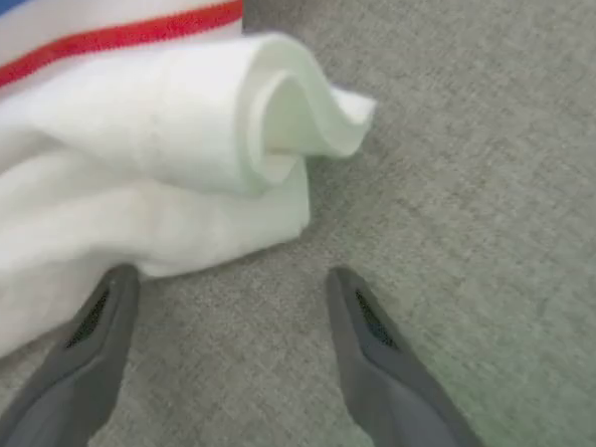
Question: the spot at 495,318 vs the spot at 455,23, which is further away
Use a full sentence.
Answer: Between the spot at 495,318 and the spot at 455,23, the object deeper in the scene is the spot at 455,23.

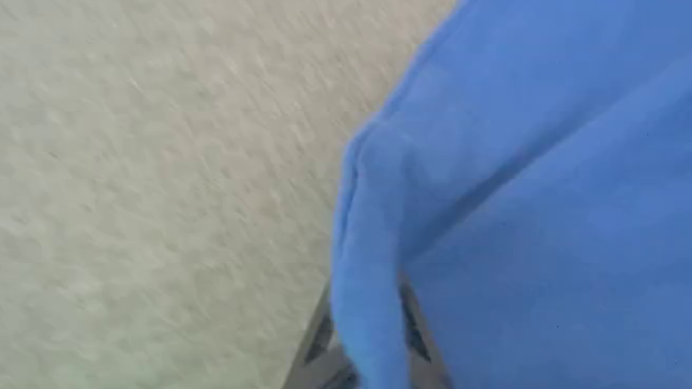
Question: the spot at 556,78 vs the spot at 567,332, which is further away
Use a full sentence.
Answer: Between the spot at 556,78 and the spot at 567,332, the object deeper in the scene is the spot at 556,78.

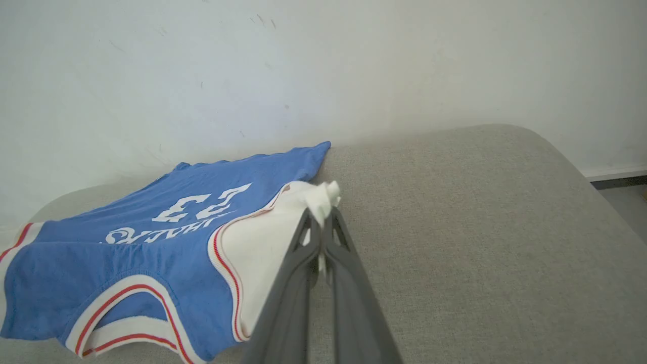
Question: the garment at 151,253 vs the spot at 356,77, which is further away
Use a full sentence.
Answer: Between the garment at 151,253 and the spot at 356,77, the object deeper in the scene is the spot at 356,77.

